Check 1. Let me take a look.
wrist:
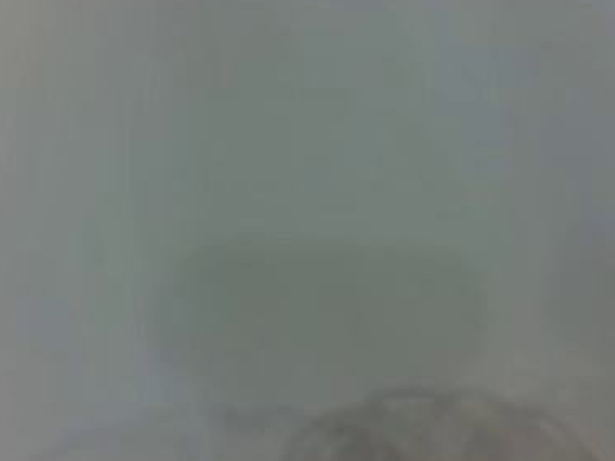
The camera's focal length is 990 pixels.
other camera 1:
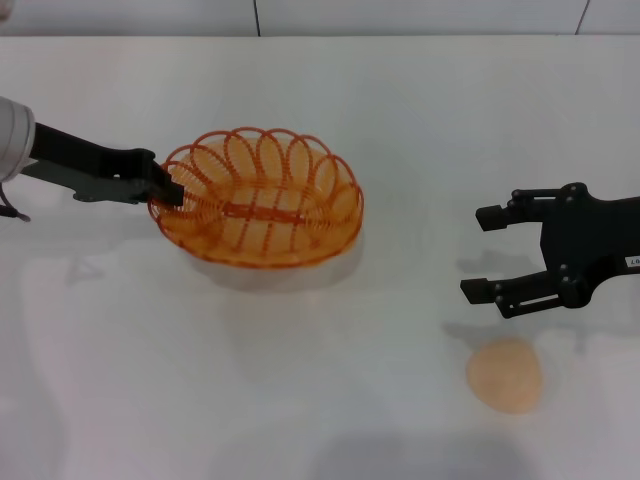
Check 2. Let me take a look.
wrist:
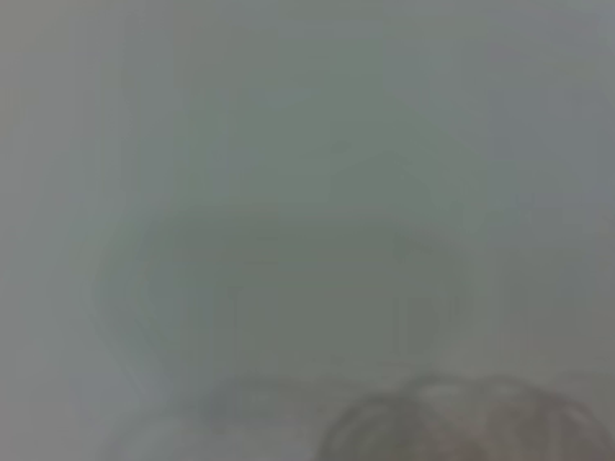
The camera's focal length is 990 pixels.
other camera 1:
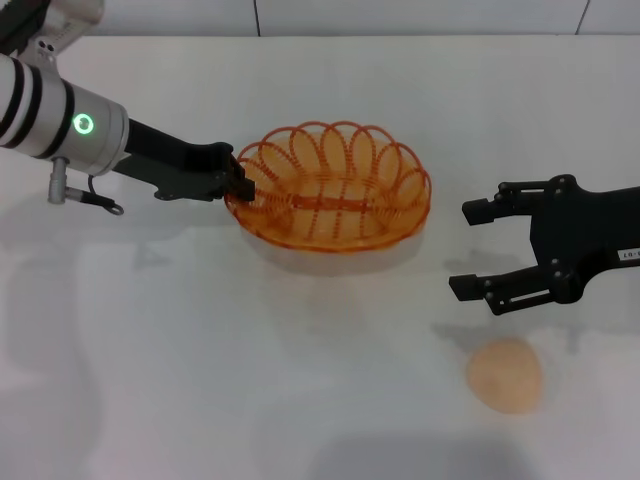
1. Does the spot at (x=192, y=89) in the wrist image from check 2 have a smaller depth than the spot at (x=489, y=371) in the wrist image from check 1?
Yes
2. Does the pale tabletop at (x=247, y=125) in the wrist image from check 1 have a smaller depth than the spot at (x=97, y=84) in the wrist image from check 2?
No
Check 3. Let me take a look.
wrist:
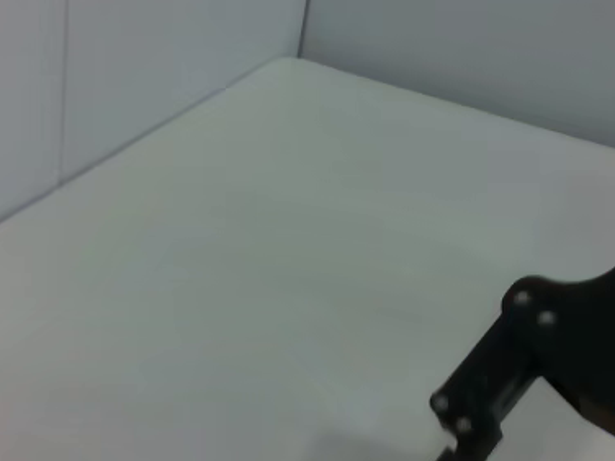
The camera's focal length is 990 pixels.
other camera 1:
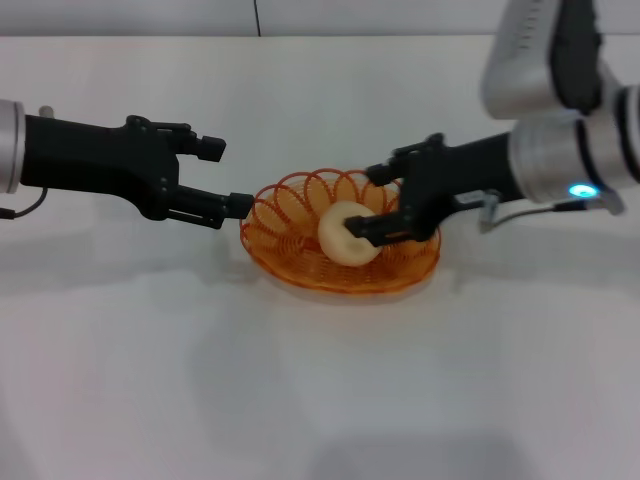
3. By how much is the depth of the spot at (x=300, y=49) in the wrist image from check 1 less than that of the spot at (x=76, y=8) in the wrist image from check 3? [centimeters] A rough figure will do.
27 centimeters
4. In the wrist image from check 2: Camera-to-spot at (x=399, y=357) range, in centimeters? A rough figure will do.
27 centimeters
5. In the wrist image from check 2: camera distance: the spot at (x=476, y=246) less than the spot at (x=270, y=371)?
No
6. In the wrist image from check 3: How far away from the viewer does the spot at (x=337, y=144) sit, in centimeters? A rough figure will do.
77 centimeters
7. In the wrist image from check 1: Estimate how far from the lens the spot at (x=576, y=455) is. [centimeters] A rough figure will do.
33 centimeters
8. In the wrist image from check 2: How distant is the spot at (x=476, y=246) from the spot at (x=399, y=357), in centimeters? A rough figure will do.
5 centimeters
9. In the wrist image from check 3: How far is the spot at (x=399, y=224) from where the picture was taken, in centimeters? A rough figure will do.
68 centimeters
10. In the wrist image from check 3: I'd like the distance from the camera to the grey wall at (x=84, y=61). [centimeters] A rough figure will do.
61 centimeters
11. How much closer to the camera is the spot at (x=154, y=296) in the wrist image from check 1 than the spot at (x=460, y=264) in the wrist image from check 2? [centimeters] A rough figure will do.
4 centimeters
